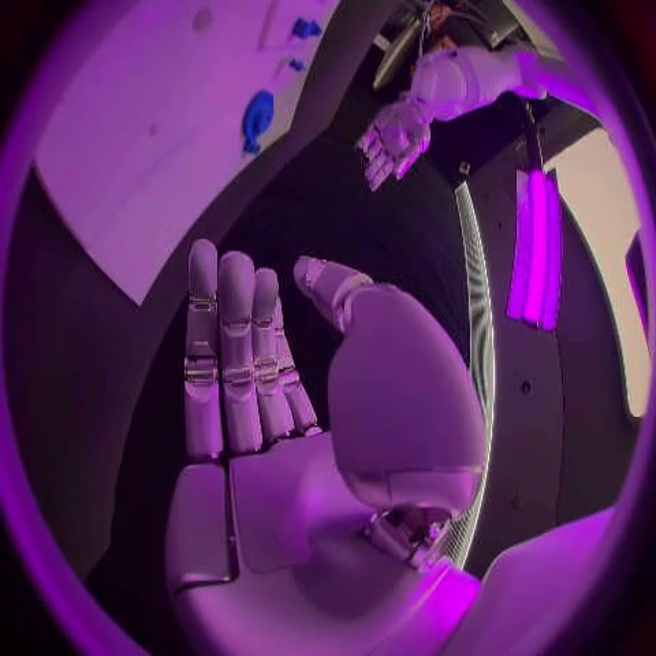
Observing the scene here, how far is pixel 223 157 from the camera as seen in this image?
0.186 m

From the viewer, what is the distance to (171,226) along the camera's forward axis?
0.162 metres

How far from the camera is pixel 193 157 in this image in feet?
0.446

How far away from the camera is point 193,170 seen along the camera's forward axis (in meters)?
0.148

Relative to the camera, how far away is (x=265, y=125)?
198 mm
